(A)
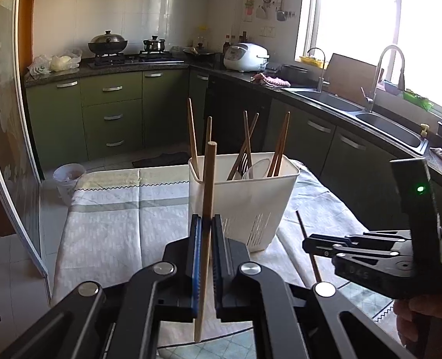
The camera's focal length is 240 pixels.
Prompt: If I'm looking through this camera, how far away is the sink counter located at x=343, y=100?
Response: I'd estimate 124.7 centimetres.

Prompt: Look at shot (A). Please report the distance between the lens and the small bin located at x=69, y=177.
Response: Estimated at 139.6 centimetres.

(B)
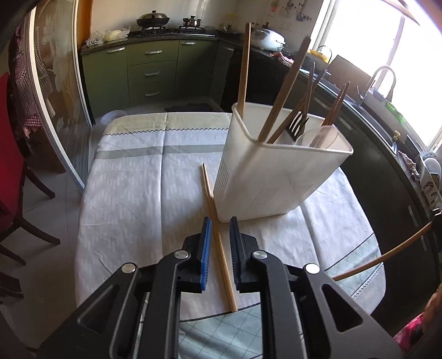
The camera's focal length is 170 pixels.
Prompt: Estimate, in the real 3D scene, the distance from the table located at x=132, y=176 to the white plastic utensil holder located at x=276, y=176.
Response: About 22.6 centimetres.

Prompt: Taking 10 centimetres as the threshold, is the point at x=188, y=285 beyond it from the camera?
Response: no

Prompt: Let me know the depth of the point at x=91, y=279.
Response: The point at x=91, y=279 sits about 15.1 centimetres away.

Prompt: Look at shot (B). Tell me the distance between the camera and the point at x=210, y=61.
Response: Estimated at 140.1 centimetres.

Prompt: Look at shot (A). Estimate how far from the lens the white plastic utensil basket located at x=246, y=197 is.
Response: Estimated at 29.9 centimetres.

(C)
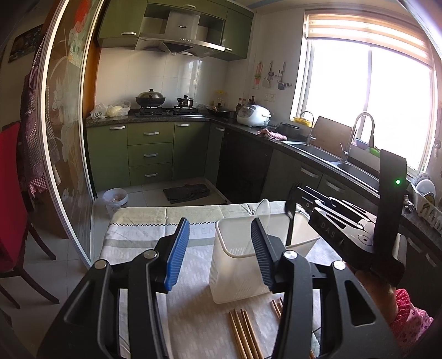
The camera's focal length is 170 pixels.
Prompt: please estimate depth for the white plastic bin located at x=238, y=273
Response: Its depth is about 18.0 centimetres.

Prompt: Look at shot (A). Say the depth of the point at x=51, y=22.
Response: Roughly 127.0 centimetres from the viewpoint.

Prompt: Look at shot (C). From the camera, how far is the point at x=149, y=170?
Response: About 164.3 centimetres.

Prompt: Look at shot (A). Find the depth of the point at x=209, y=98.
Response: I'd say 163.7 centimetres.

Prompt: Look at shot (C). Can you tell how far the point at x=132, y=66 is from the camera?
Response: 143.5 centimetres.

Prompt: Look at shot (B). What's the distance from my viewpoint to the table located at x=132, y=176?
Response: That's 26.1 centimetres.

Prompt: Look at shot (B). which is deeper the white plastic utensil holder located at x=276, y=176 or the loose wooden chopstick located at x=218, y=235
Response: The loose wooden chopstick is farther.

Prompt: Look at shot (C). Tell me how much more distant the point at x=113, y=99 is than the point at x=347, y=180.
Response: It's 80.9 centimetres deeper.

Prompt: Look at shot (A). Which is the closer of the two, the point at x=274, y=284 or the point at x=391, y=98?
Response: Closer: the point at x=274, y=284

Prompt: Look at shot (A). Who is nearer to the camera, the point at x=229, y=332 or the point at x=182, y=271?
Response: The point at x=182, y=271 is the nearer one.

